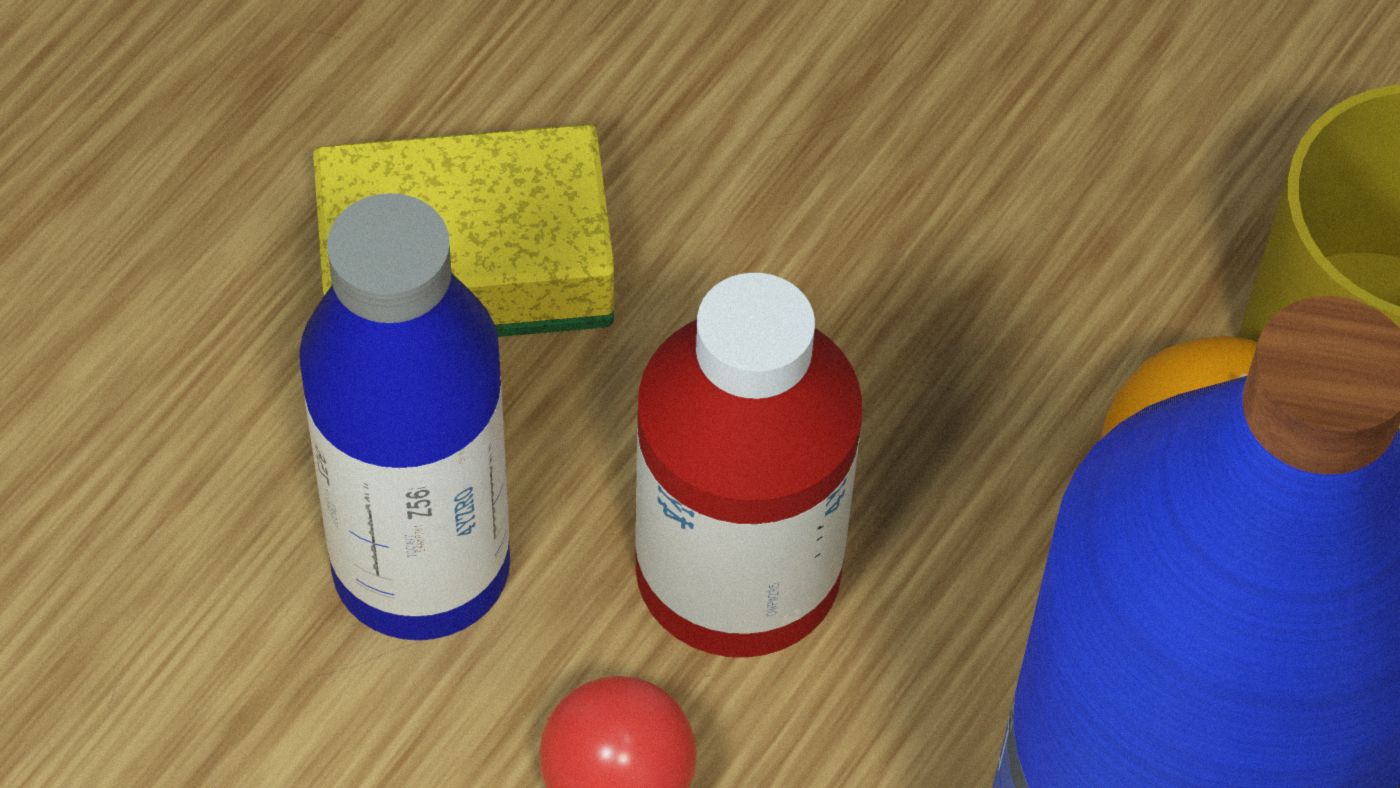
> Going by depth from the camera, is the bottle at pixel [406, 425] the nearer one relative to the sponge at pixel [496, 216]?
yes
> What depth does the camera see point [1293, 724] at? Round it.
64 centimetres
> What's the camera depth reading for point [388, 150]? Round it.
97 centimetres
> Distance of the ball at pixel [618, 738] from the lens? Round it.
86 centimetres
